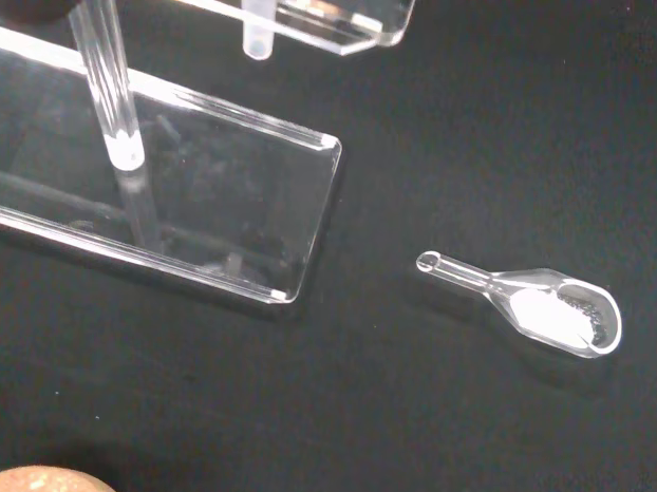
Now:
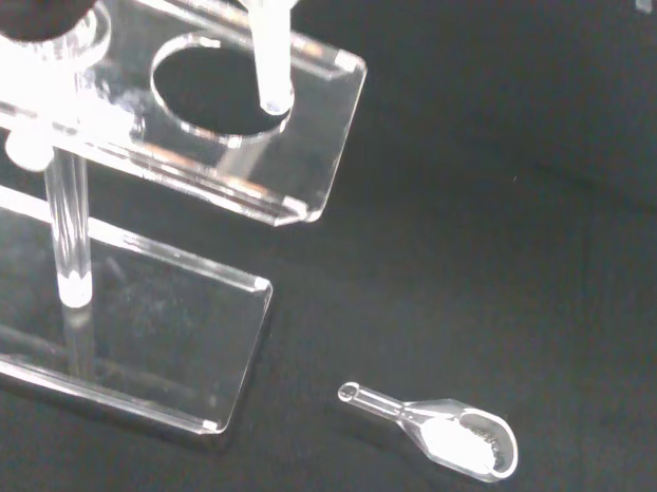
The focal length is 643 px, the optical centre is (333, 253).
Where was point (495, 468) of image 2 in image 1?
[595, 342]
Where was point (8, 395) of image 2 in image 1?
[67, 264]
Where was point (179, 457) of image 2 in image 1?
[247, 328]
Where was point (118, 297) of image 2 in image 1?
[174, 158]
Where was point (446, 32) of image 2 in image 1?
out of view
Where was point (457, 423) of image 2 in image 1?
[554, 295]
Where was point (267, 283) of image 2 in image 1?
[335, 140]
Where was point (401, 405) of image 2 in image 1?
[489, 276]
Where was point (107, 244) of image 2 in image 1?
[156, 100]
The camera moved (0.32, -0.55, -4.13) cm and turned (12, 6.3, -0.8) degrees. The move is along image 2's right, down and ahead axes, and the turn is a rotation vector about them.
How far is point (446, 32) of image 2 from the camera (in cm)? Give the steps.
Match in image 1: out of view, so can't triangulate
Estimated depth ≈ 57.9 cm
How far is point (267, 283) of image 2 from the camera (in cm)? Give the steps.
Match in image 1: (335, 140)
Lens distortion: small
Without the rotation = (335, 140) rotated by (-12, -6.3, 0.8) degrees = (265, 275)
Parallax in y = 275 - 283 = -8 px, too small to triangulate
Estimated depth ≈ 39.3 cm
